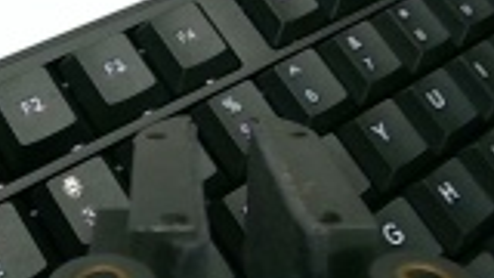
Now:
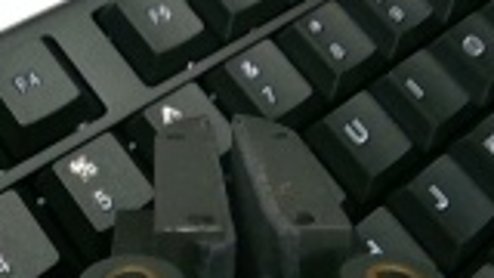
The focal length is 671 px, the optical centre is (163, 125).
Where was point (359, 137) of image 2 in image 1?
[385, 134]
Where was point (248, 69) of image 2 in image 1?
[294, 74]
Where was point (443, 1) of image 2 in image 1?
[458, 27]
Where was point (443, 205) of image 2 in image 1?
[452, 200]
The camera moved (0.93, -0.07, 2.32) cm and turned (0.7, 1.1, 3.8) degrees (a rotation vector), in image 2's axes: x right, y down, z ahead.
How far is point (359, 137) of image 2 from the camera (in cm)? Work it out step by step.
Match in image 1: (385, 134)
Lens distortion: small
Corrected for the turn = (385, 134) rotated by (-0.7, -1.1, -3.8) degrees = (371, 128)
Parallax in x = 371 - 359 = 12 px
Pixels from centre = 371 - 163 = 208 px
Depth = (focal length * move right - pixels from centre * move ahead) / parallax = (671 * 0.93 - 208 * 2.32) / 12 = (624.03 - 482.56) / 12 = 141.47 / 12 = 11.8 cm
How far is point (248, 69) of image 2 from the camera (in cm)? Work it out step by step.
Match in image 1: (294, 74)
Lens distortion: small
Corrected for the turn = (294, 74) rotated by (-0.7, -1.1, -3.8) degrees = (277, 74)
Parallax in x = 277 - 248 = 29 px
Pixels from centre = 277 - 163 = 114 px
Depth = (focal length * move right - pixels from centre * move ahead) / parallax = (671 * 0.93 - 114 * 2.32) / 29 = (624.03 - 264.48) / 29 = 359.55 / 29 = 12.4 cm
